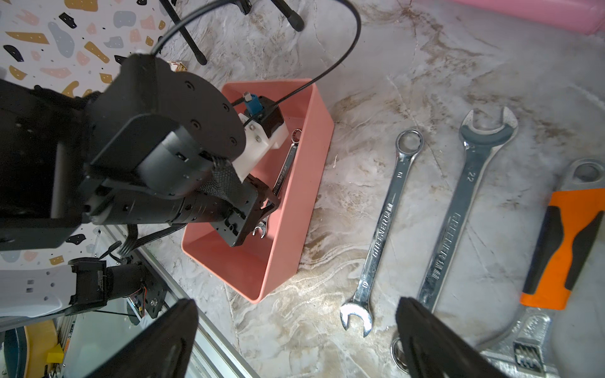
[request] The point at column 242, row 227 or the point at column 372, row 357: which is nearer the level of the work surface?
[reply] the point at column 372, row 357
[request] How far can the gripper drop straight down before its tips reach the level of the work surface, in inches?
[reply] 7.0in
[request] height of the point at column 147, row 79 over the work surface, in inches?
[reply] 8.6in
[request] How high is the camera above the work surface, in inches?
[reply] 10.5in
